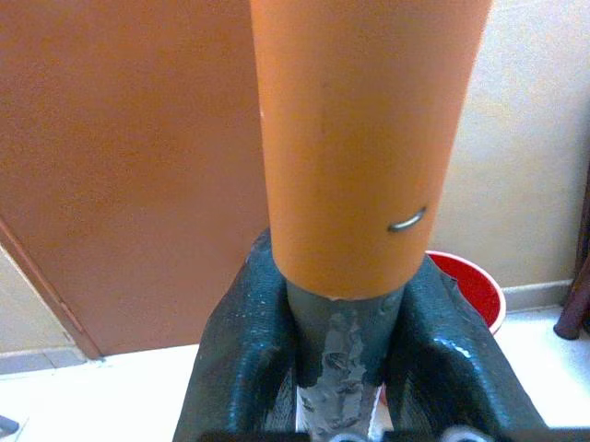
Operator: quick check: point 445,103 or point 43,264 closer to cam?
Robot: Point 445,103.
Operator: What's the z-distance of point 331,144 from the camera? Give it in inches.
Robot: ~2.0 in.
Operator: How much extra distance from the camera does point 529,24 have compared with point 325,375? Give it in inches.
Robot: ~22.2 in.
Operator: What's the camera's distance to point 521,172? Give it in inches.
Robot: ~31.0 in.
